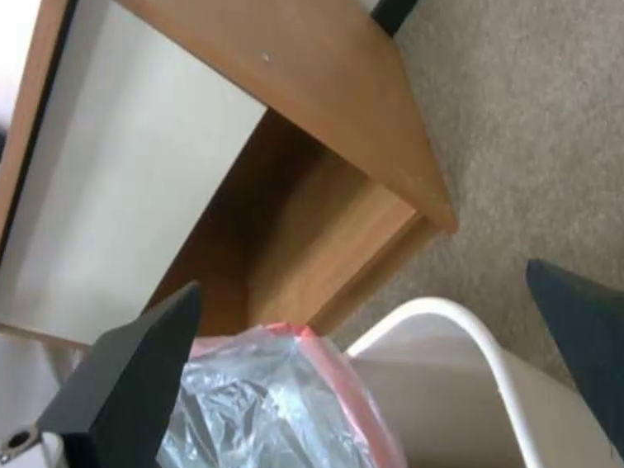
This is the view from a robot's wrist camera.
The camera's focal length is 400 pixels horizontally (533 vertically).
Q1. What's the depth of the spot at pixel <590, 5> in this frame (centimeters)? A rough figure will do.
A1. 42cm or so.

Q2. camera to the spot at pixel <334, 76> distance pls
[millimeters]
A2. Maybe 454mm.

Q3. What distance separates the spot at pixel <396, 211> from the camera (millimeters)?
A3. Looks like 491mm.

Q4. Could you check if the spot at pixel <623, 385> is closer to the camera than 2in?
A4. No

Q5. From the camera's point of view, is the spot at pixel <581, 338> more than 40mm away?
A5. Yes

